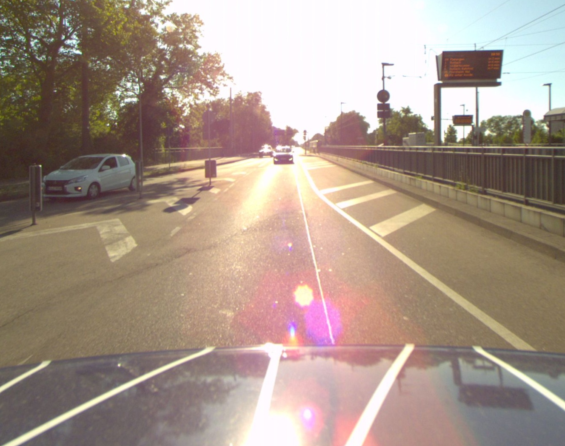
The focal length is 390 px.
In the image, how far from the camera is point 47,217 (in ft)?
33.3

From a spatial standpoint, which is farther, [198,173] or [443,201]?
[198,173]

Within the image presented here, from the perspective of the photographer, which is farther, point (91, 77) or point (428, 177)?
point (91, 77)

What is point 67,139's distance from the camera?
2310 cm

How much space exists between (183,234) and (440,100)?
298 inches

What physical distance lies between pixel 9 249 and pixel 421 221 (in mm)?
7822

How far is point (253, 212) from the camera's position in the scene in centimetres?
968

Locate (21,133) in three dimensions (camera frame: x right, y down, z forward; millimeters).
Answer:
(-13707, -4702, 19753)

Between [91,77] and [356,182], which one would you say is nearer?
[356,182]

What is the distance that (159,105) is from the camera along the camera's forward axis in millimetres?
32163

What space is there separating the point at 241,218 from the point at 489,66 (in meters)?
7.79

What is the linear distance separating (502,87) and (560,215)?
19.7ft

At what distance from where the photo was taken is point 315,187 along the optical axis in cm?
1504

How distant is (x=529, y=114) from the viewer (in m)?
24.6

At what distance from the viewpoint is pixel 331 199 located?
470 inches

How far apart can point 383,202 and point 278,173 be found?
477 inches

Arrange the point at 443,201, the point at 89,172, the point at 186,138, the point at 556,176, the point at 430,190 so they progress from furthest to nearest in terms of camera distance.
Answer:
the point at 186,138 → the point at 89,172 → the point at 430,190 → the point at 443,201 → the point at 556,176

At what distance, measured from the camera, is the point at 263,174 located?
73.9ft

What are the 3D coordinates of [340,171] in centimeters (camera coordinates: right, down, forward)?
(352, -318, 2316)

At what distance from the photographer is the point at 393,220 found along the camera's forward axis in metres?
8.40

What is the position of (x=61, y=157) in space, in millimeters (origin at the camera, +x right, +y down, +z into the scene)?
(-12805, -3818, 22069)

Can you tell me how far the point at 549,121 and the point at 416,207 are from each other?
16.2 meters

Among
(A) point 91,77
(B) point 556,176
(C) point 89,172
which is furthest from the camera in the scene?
(A) point 91,77
